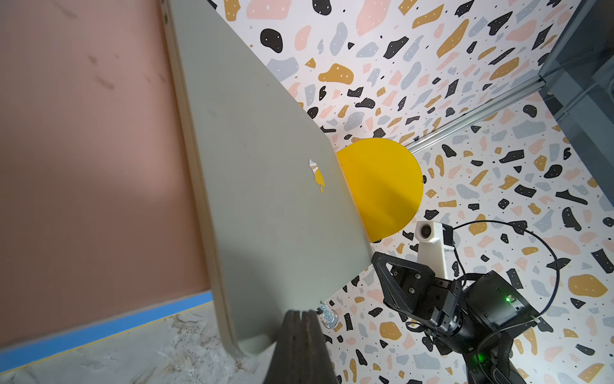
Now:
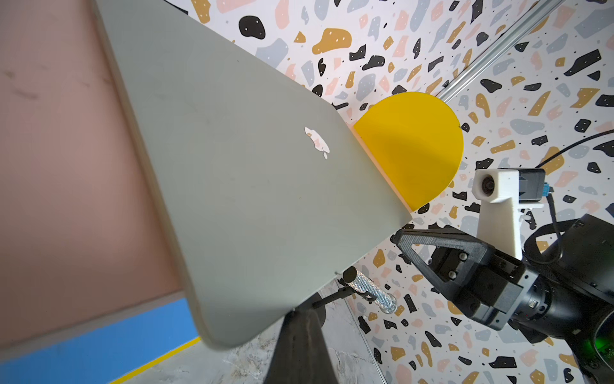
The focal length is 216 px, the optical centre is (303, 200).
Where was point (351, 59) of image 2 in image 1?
[349, 94]
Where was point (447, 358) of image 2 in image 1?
[369, 376]
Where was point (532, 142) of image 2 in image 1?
[469, 206]
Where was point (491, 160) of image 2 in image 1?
[437, 212]
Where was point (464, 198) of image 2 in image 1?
[411, 238]
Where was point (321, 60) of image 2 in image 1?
[324, 88]
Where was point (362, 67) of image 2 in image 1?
[356, 104]
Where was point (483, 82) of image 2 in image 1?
[443, 146]
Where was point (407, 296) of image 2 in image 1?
[347, 314]
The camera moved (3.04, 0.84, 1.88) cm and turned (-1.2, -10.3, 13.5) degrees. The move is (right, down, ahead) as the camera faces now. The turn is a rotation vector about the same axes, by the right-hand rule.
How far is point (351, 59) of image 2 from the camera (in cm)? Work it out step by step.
In image 1: (349, 94)
Lens distortion: small, but non-square pixels can throw off triangulation
Depth ≈ 40.7 cm
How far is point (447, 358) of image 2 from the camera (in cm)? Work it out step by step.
In image 1: (369, 376)
Lens distortion: small, but non-square pixels can throw off triangulation
Depth ≈ 63.3 cm
